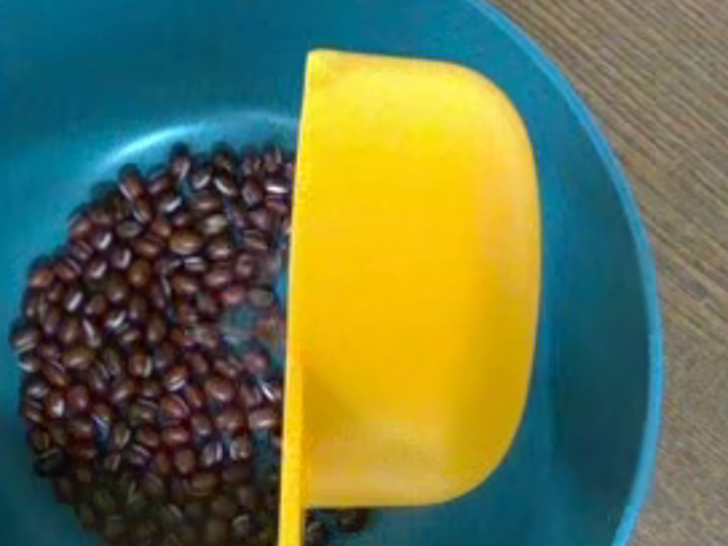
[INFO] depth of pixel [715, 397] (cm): 26.0
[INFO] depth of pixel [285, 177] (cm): 22.0
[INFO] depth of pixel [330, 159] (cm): 10.6
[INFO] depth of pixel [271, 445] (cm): 21.1
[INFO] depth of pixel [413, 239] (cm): 10.7
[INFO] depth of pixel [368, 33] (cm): 18.8
